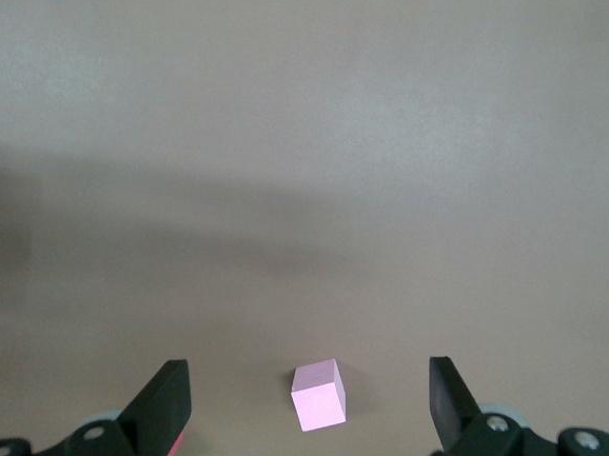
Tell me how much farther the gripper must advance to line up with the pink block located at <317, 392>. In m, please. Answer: 0.347
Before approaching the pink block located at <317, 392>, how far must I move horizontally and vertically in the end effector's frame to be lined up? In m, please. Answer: left by 0.012 / down by 0.216
